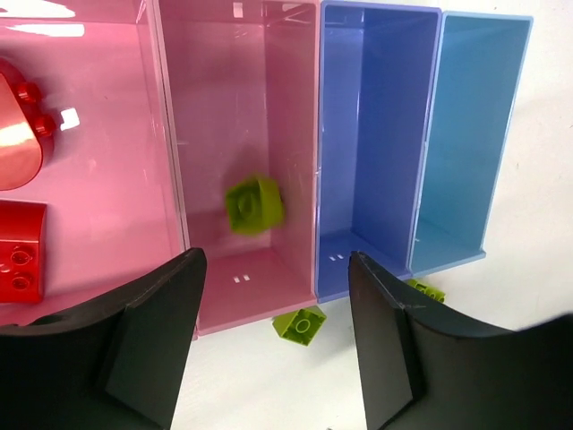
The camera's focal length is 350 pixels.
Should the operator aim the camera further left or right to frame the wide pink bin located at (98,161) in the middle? left
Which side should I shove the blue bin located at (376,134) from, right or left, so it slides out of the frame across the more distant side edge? right
